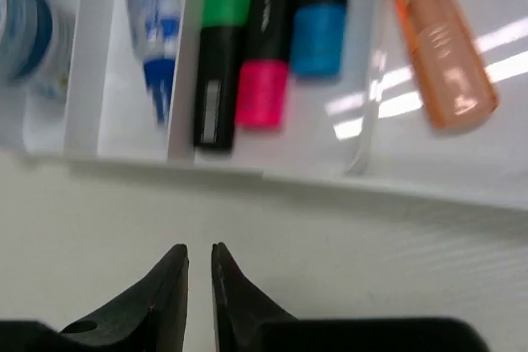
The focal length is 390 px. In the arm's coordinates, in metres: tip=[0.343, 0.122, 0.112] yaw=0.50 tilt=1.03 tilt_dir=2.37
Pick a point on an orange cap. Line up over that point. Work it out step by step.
Orange cap: pixel (442, 44)
Where the gripper would land: (270, 245)
Gap right in the image ≈ 0.091 m
Gap up in the image ≈ 0.094 m
Image right, in the arm's axes = (cos(yaw), sin(yaw)) = (cos(0.50), sin(0.50)) = (0.878, 0.479)
Image up, in the arm's axes = (-sin(yaw), cos(yaw)) = (-0.479, 0.878)
Move = gap right × image right + gap up × image up = 0.091 × (0.878, 0.479) + 0.094 × (-0.479, 0.878) = (0.035, 0.126) m
Target = tip + move = (0.343, 0.122) + (0.035, 0.126) = (0.378, 0.248) m
Length of the move = √(0.035² + 0.126²) = 0.131 m
Already lined up (within 0.02 m)? 0.131 ≥ 0.02, so no
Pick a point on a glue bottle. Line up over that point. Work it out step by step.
Glue bottle: pixel (154, 20)
Where the gripper would land: (270, 245)
Gap right in the image ≈ -0.060 m
Gap up in the image ≈ 0.136 m
Image right, in the arm's axes = (cos(yaw), sin(yaw)) = (cos(0.50), sin(0.50)) = (0.878, 0.479)
Image up, in the arm's axes = (-sin(yaw), cos(yaw)) = (-0.479, 0.878)
Move = gap right × image right + gap up × image up = -0.060 × (0.878, 0.479) + 0.136 × (-0.479, 0.878) = (-0.118, 0.091) m
Target = tip + move = (0.343, 0.122) + (-0.118, 0.091) = (0.225, 0.213) m
Length of the move = √((-0.118)² + 0.091²) = 0.149 m
Already lined up (within 0.02 m)? 0.149 ≥ 0.02, so no
